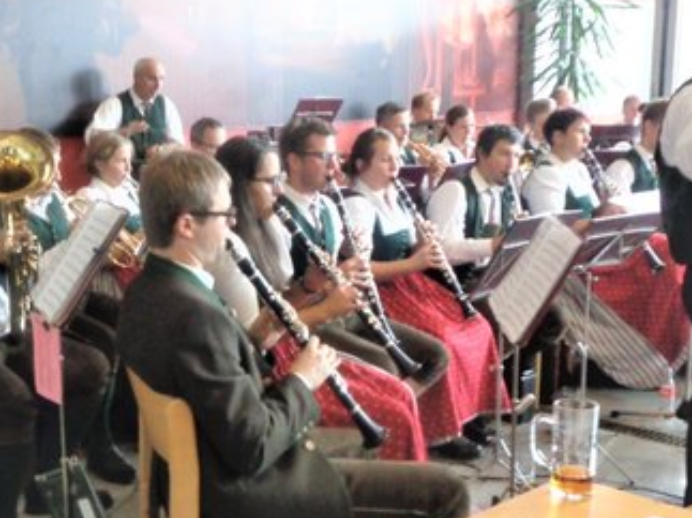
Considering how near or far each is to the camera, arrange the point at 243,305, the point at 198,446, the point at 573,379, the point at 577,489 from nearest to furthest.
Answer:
1. the point at 577,489
2. the point at 198,446
3. the point at 243,305
4. the point at 573,379

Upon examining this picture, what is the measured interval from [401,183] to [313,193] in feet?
3.23

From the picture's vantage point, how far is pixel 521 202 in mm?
5120

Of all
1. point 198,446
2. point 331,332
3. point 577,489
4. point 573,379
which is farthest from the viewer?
point 573,379

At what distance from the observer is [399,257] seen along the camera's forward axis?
4264 mm

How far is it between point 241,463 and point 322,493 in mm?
239

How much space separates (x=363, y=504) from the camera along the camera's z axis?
7.98 ft

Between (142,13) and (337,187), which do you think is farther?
(142,13)

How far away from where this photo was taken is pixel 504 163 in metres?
4.68

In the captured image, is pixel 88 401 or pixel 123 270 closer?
pixel 88 401

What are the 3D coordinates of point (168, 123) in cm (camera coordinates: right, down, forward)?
(-133, -102, 752)

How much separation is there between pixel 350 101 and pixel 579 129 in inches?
185

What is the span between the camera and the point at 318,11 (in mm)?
9253

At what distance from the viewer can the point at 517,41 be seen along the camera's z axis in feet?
37.2

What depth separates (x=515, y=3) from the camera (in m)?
11.2

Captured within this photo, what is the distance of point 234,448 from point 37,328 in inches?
32.1

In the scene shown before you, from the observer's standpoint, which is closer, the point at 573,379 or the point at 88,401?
the point at 88,401

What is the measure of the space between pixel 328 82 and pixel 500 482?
594 cm

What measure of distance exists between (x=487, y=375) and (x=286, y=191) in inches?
46.1

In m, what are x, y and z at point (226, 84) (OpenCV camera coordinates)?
(-1.02, -1.48, 8.58)

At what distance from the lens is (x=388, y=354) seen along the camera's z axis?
370 centimetres

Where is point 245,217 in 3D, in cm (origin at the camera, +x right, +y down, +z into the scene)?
(-34, -14, 340)

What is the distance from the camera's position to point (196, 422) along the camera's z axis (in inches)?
82.6
